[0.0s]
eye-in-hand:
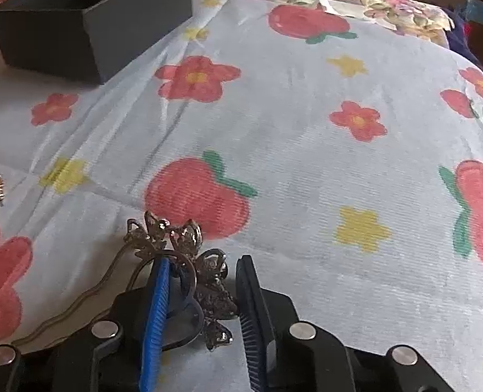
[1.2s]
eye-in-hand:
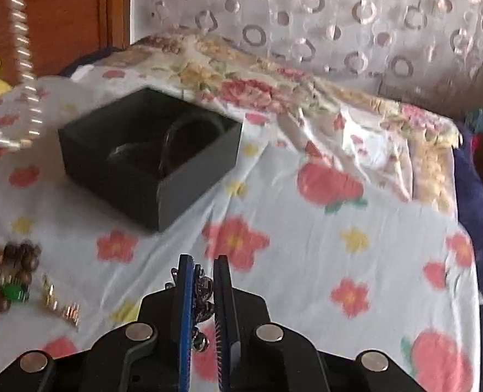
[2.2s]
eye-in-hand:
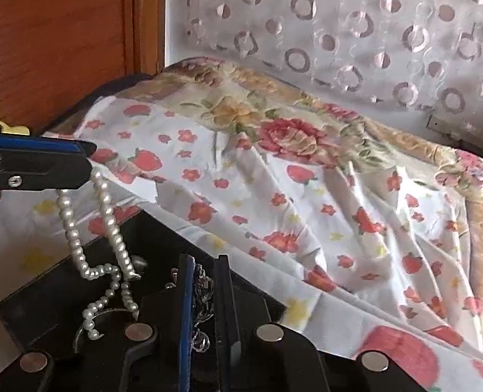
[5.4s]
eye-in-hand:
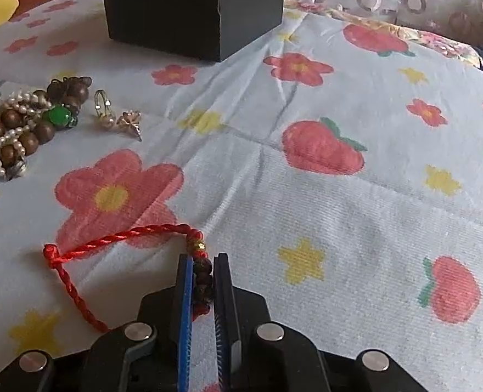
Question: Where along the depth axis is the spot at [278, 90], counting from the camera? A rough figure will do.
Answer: 23 cm.

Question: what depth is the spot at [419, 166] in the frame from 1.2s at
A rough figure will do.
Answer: 95 cm.

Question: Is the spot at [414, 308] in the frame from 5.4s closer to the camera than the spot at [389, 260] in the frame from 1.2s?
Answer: Yes.

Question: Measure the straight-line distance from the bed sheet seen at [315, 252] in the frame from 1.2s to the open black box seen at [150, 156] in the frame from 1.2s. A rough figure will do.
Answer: 19 cm.

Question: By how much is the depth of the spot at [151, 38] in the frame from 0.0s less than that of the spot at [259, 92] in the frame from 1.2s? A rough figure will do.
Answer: 92 cm.

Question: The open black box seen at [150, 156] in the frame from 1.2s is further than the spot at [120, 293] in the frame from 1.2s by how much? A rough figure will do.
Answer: 11 cm.

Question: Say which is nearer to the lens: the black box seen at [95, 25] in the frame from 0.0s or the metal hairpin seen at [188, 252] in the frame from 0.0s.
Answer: The metal hairpin.

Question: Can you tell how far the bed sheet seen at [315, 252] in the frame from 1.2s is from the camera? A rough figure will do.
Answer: 29 cm.

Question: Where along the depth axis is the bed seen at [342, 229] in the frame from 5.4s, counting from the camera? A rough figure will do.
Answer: 15 cm.

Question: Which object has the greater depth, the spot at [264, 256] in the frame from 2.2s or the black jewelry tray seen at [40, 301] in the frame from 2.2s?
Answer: The spot at [264, 256] in the frame from 2.2s.

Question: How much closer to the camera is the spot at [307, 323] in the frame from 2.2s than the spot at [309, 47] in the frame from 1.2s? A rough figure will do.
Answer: 168 cm.

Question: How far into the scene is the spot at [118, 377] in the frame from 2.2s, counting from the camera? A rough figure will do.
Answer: 6 cm.

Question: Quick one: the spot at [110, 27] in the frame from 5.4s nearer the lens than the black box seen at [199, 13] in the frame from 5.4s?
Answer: No.

